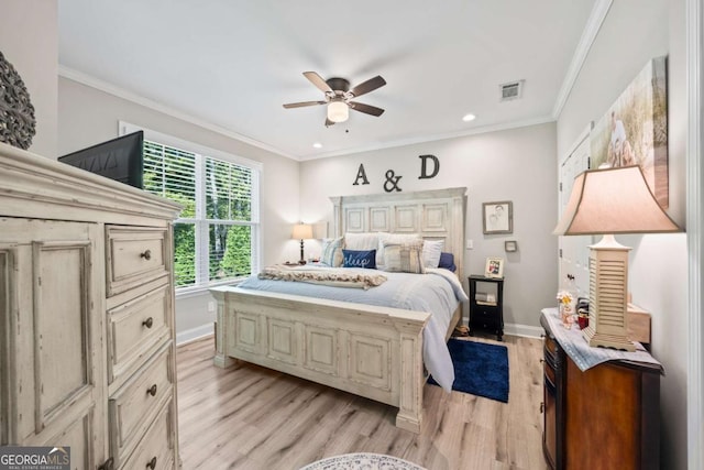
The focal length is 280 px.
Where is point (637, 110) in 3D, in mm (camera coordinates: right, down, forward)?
(1284, -559, 1238)

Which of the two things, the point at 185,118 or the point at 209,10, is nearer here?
the point at 209,10

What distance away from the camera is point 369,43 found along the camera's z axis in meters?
2.04

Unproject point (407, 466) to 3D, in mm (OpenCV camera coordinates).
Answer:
(297, 1234, 1471)

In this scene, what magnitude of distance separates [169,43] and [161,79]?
0.62 m

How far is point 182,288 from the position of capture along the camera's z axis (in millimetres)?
3201

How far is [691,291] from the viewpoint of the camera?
2.81ft

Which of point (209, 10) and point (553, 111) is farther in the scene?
point (553, 111)

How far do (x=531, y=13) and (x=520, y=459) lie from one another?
8.84ft

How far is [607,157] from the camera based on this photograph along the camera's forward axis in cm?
156

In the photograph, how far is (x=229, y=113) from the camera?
3.24 metres

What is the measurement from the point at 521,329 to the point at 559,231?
2878mm

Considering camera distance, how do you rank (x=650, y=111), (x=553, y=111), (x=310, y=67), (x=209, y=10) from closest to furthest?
(x=650, y=111)
(x=209, y=10)
(x=310, y=67)
(x=553, y=111)

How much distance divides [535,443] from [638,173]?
1.61 m

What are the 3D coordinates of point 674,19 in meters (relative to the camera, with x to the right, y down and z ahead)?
(1.18, -0.79, 1.00)

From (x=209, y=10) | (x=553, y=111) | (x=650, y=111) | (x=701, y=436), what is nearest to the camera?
(x=701, y=436)

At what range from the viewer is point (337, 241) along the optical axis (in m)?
3.89

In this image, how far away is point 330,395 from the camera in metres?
2.13

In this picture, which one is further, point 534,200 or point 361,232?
point 361,232

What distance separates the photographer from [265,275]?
2709 millimetres

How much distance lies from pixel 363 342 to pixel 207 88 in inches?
108

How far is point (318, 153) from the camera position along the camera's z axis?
15.8ft

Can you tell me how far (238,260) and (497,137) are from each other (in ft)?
12.8
